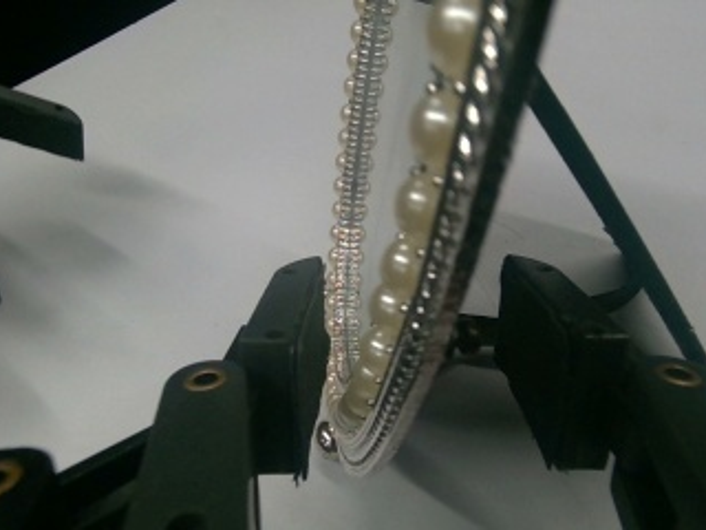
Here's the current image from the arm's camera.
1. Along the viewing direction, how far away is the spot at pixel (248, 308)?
roughly 19.2 centimeters
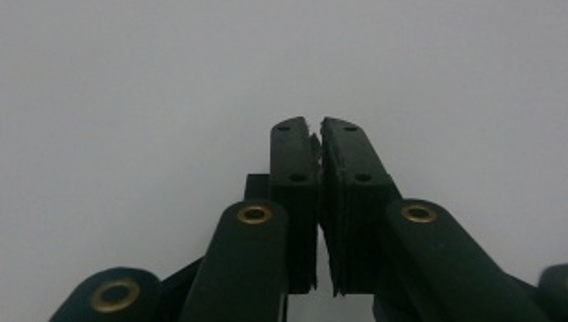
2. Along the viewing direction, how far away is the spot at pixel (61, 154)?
roughly 14.7 centimeters
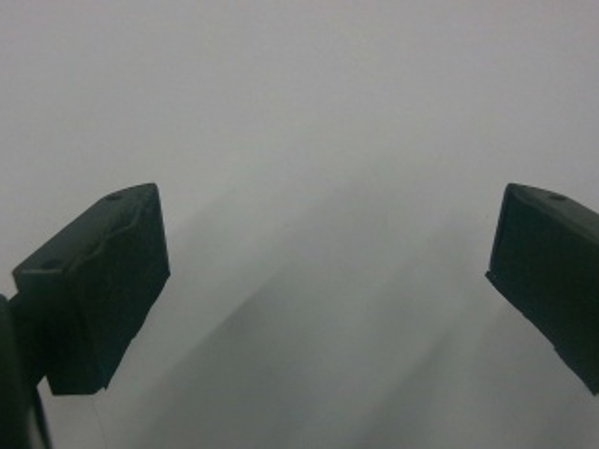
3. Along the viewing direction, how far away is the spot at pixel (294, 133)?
roughly 15.3 centimeters
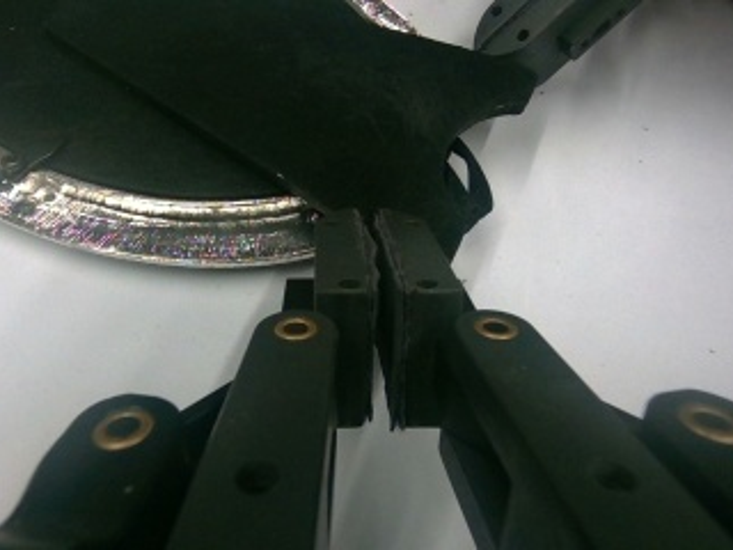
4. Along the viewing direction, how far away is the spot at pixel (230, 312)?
roughly 11.1 centimeters
